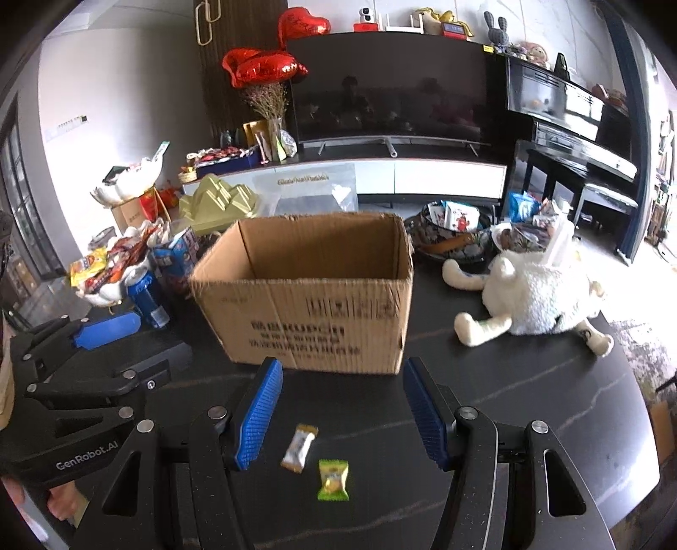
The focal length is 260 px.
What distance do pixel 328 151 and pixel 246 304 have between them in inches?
54.86

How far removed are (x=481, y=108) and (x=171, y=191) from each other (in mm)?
2822

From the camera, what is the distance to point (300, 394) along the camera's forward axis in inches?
12.08

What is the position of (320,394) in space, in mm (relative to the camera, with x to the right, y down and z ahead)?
(-28, 128, 307)

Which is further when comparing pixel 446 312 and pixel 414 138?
pixel 414 138

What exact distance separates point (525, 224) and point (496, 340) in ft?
0.885

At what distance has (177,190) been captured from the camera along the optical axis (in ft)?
7.225

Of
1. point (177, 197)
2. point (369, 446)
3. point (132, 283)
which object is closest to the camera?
point (369, 446)

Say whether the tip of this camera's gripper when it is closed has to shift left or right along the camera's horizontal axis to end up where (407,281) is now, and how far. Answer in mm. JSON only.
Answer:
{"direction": "right", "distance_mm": 53}

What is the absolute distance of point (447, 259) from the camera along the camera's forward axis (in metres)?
0.460

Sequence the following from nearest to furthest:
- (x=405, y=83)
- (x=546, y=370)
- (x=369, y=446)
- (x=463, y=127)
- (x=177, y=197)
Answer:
(x=369, y=446) < (x=546, y=370) < (x=405, y=83) < (x=463, y=127) < (x=177, y=197)

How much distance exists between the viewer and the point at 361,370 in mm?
310

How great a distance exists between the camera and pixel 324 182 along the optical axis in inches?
18.01

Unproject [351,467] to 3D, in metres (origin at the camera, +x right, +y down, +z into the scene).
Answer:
(0.009, 0.189, 0.234)

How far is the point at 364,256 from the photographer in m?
0.369

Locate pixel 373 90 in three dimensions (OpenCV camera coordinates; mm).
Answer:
(178, -1163, 1176)

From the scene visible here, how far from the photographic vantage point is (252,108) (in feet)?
4.107

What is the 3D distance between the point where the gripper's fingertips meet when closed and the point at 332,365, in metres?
0.189

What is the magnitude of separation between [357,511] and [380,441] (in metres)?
0.086

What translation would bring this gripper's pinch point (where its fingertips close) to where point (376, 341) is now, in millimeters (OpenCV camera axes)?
(35, 16, 138)

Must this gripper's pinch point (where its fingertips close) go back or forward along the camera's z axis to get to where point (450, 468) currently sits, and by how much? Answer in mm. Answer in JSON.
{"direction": "back", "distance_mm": 66}

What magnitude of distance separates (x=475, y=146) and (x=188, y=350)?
1798 millimetres

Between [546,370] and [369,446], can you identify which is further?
[546,370]

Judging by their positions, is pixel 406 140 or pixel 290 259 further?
pixel 406 140

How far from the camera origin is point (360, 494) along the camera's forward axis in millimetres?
210

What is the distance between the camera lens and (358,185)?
132.1 cm

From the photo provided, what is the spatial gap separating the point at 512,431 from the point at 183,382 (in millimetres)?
399
